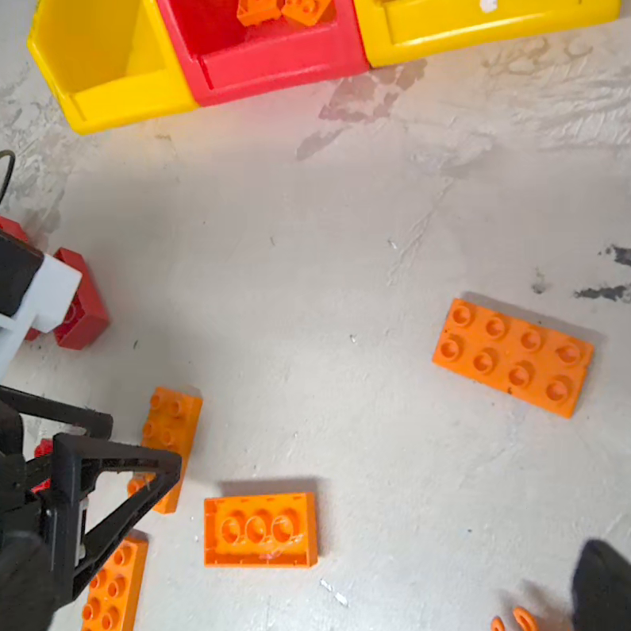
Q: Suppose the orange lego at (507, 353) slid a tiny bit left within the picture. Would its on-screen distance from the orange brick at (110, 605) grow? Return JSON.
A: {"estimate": "no"}
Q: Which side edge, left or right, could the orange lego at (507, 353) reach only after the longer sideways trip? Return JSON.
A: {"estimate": "left"}
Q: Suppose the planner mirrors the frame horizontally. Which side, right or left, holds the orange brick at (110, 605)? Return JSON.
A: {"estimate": "right"}
